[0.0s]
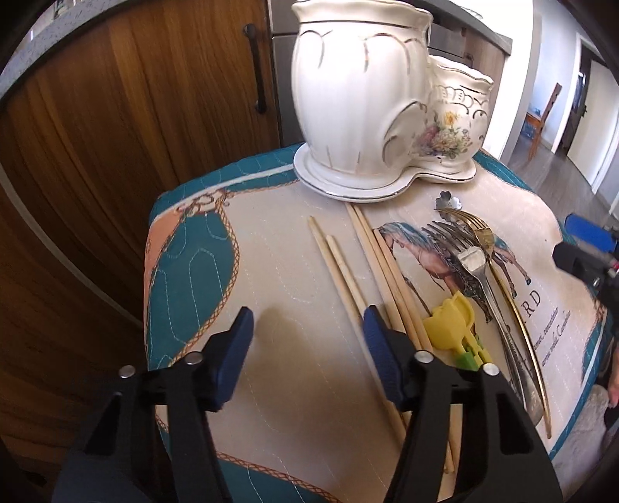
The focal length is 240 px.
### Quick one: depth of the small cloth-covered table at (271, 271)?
About 6.0 in

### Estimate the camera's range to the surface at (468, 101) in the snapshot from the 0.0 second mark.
About 4.6 in

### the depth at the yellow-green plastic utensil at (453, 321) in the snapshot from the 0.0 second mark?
About 4.5 in

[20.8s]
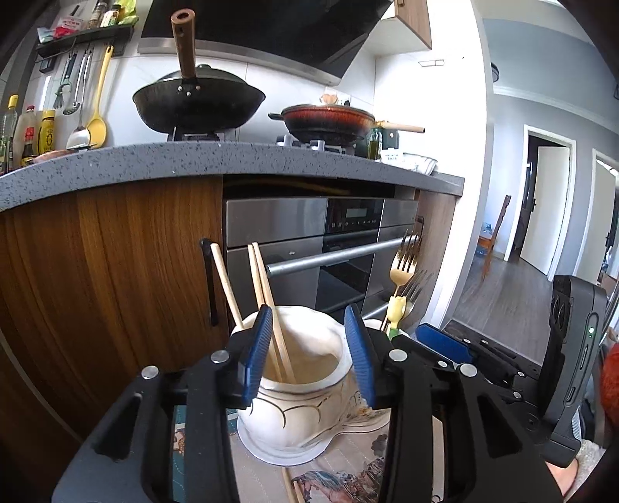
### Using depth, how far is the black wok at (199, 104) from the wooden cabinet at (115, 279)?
About 15.1 in

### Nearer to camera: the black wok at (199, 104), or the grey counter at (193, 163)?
The grey counter

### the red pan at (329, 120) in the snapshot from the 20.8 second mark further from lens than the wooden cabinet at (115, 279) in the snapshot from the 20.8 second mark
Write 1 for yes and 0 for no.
1

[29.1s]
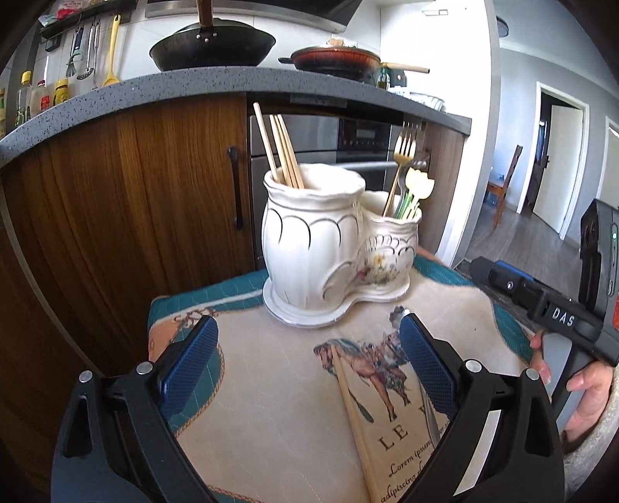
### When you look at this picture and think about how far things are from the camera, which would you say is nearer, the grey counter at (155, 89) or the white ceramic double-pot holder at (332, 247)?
The white ceramic double-pot holder

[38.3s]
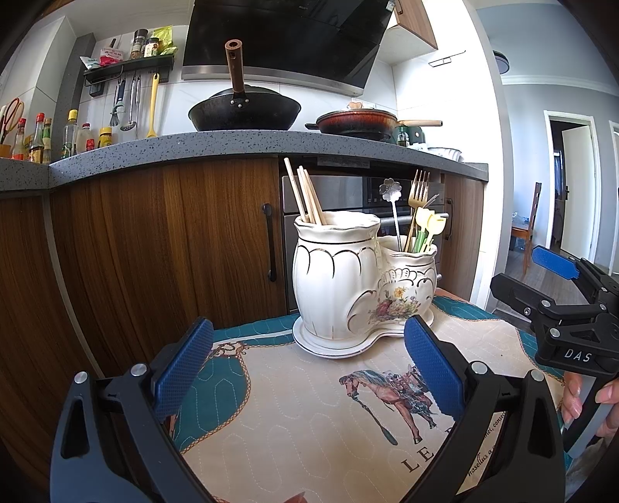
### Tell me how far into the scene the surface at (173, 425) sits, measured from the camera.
About 5.9 in

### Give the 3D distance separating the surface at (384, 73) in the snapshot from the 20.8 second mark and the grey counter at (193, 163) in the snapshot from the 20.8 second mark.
About 54.1 in

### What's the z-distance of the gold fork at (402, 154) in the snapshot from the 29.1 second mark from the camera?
About 10.8 in

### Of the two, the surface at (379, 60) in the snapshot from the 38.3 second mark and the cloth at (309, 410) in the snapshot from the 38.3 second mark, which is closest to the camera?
The cloth at (309, 410) in the snapshot from the 38.3 second mark

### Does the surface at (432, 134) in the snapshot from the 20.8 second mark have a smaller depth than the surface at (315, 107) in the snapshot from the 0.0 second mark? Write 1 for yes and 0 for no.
0

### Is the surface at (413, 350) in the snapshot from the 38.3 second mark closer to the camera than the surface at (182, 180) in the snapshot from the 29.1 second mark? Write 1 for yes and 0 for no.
1

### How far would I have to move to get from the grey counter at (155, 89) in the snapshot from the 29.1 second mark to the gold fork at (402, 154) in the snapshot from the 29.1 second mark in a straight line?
About 13.8 in

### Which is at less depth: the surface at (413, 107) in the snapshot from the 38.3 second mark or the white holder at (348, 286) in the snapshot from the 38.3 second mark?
The white holder at (348, 286) in the snapshot from the 38.3 second mark

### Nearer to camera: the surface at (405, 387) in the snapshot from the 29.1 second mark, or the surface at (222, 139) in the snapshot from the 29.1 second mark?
The surface at (405, 387) in the snapshot from the 29.1 second mark

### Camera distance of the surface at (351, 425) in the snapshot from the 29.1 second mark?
About 6.3 in

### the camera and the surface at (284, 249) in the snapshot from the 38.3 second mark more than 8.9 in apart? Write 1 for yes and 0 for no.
1

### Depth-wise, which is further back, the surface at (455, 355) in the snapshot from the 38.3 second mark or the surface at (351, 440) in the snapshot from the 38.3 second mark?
The surface at (351, 440) in the snapshot from the 38.3 second mark

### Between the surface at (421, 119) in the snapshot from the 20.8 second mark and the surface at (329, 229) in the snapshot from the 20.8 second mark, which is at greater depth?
The surface at (421, 119) in the snapshot from the 20.8 second mark

